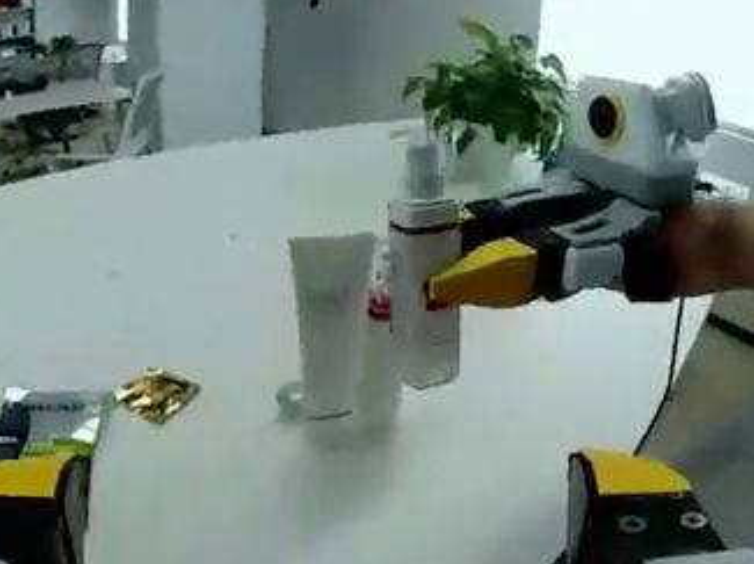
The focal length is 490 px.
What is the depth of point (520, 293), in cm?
20.6
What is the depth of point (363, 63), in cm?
328.4
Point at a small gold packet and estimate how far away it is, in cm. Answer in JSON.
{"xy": [158, 393], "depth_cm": 43.3}
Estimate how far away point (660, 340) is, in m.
0.519
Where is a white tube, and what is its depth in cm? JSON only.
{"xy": [328, 265], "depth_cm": 32.4}
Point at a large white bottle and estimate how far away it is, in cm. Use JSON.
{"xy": [421, 219], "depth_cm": 20.6}
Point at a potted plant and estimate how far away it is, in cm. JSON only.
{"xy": [497, 103], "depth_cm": 96.0}
